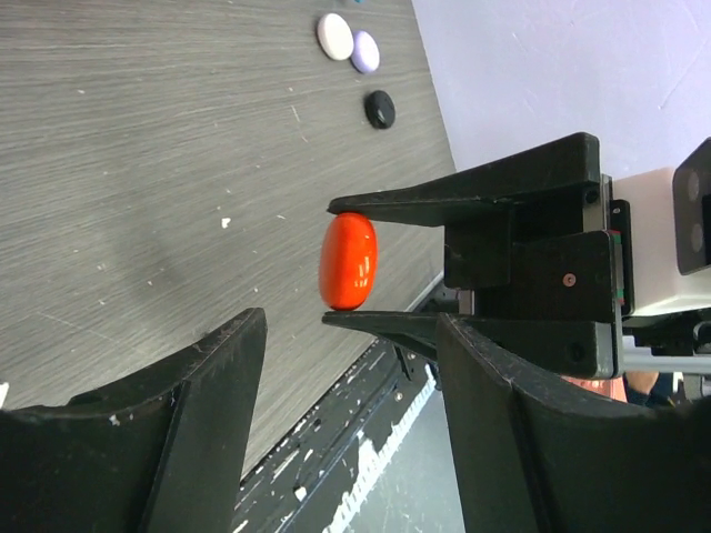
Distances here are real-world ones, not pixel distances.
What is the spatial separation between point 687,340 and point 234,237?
1.067ft

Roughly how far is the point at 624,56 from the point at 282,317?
2.021 feet

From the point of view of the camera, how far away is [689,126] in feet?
2.013

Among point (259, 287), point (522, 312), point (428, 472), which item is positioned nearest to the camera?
point (522, 312)

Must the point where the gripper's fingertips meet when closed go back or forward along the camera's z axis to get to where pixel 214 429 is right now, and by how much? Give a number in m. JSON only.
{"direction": "back", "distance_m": 0.052}

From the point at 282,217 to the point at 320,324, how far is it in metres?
0.113

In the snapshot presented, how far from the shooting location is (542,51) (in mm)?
671

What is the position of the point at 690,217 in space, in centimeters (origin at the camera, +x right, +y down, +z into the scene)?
(12.2, -1.9, 15.7)

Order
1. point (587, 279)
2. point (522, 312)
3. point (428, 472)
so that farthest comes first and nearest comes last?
point (428, 472), point (522, 312), point (587, 279)

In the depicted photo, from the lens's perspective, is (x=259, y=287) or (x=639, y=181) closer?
(x=639, y=181)

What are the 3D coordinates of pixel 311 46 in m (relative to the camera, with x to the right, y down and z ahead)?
(-0.048, -0.244, 0.475)

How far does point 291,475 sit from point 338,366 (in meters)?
0.113

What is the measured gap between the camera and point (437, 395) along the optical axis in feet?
2.019

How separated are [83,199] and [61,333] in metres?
0.084

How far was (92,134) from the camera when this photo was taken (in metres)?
0.281

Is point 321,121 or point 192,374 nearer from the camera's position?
point 192,374

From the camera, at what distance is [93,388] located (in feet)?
0.870

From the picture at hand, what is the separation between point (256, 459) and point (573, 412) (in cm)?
34.3

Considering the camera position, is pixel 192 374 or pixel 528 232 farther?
pixel 528 232

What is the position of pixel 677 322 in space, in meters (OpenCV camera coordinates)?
(0.191, 0.032, 0.255)

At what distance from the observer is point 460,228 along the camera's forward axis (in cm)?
24.6

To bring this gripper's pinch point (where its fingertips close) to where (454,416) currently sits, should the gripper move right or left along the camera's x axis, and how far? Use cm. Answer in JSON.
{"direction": "right", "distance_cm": 3.0}

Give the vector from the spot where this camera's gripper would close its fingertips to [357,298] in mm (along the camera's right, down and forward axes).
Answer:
(3, -3, 50)

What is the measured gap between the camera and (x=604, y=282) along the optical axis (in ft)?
0.566

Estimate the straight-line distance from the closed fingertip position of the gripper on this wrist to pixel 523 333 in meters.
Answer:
0.078

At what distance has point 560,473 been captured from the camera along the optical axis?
0.201 ft

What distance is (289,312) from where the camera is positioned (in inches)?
15.94
